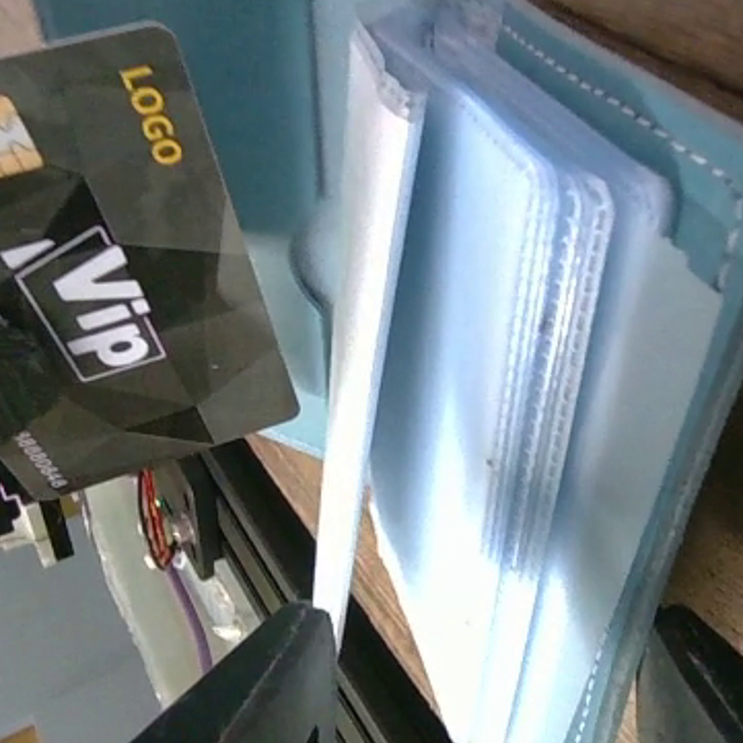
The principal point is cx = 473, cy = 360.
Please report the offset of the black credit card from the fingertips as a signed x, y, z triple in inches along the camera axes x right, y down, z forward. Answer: -2.4, -2.3, 0.6
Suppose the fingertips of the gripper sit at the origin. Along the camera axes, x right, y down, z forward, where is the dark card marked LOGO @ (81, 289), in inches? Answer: -2.4, -1.8, 1.1
